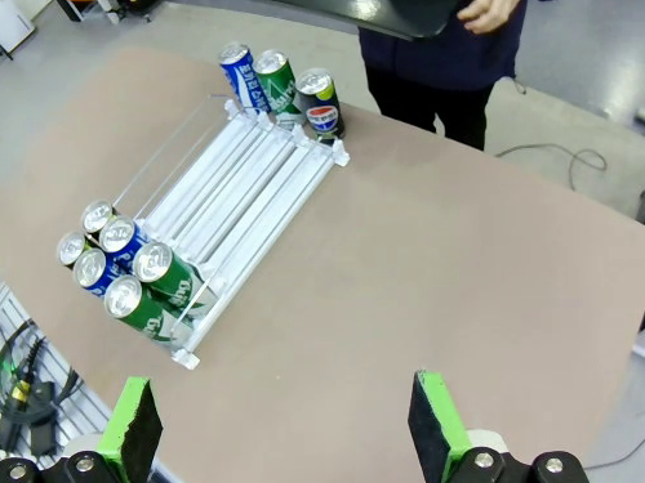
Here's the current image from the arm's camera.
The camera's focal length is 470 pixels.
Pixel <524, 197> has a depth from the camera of 599 millimetres.
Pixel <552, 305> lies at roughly 526 millimetres from the camera.
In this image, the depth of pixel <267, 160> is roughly 717 millimetres.
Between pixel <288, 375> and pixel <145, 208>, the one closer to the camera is pixel <288, 375>.
